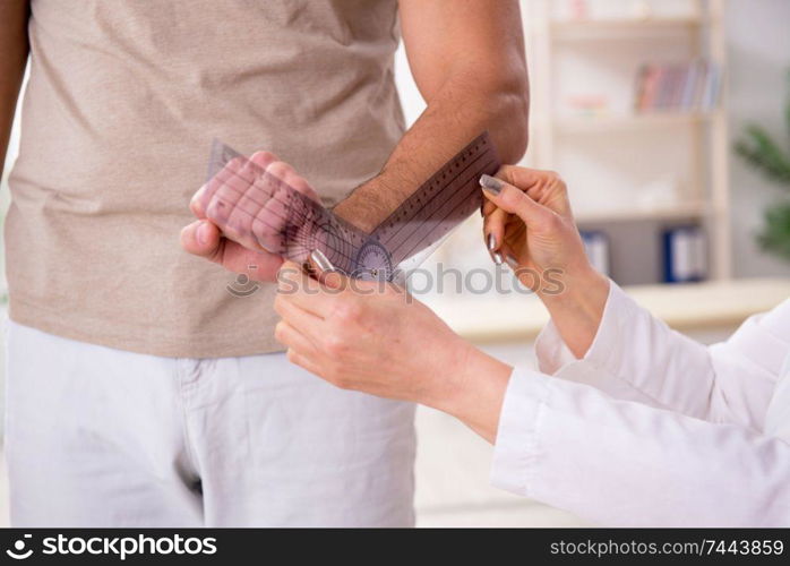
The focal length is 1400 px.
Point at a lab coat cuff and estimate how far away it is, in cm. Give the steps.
Position in the image: (518, 431)
Endpoints: (509, 490), (529, 369)
Size in pixels = √((529 - 509)² + (490 - 369)²) = 123 px
Physical size ≈ 11.3 cm
Distance from the camera = focal length · physical size / size in pixels = 1400 · 11.3 / 123 = 128.6 cm
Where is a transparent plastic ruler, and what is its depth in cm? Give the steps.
Position in the image: (327, 232)
Endpoints: (207, 214), (479, 207)
Size in pixels = √((479 - 207)² + (214 - 207)²) = 272 px
Physical size ≈ 25.7 cm
Distance from the camera = focal length · physical size / size in pixels = 1400 · 25.7 / 272 = 132.3 cm
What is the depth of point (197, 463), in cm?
144.2
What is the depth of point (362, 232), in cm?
133.6
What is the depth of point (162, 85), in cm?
140.0
